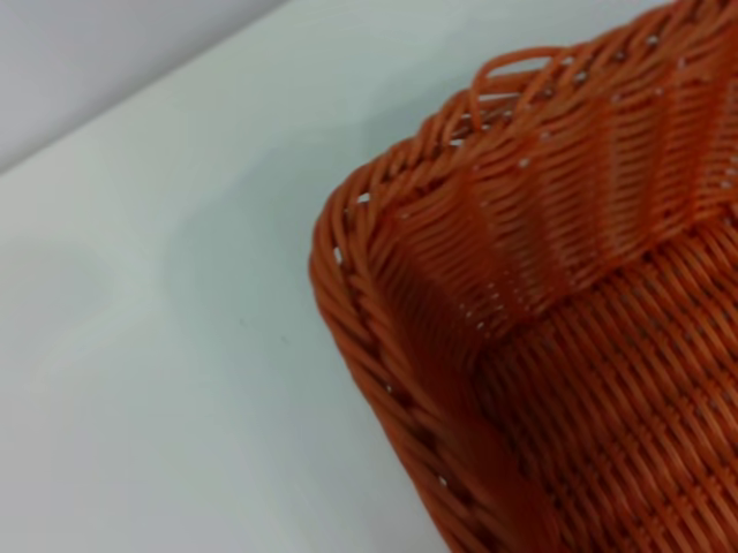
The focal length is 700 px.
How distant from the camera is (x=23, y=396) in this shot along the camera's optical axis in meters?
0.29

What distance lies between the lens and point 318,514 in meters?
0.25

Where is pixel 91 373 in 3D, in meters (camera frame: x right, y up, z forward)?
(-0.109, -0.038, 0.287)

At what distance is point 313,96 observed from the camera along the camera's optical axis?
324 millimetres

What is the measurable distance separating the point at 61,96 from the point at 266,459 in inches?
7.60

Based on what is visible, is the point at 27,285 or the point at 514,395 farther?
the point at 27,285

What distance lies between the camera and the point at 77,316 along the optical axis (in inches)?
11.72

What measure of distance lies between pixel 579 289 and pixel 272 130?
151 mm

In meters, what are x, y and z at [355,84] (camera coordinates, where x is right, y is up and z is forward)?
(-0.003, 0.090, 0.322)

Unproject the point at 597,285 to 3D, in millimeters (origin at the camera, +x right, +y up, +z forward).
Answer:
(91, -2, 272)

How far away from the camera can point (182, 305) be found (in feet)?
0.96

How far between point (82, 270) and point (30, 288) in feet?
0.08

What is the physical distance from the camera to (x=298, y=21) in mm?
343

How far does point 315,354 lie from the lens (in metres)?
0.28

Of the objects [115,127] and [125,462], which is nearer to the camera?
[125,462]

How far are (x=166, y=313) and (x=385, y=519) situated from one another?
0.399 ft

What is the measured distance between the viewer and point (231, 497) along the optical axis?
26.0cm

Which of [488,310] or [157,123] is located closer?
[488,310]

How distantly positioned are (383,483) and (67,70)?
227mm

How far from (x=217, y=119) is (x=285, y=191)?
0.05 meters

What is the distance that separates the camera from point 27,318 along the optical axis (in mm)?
302
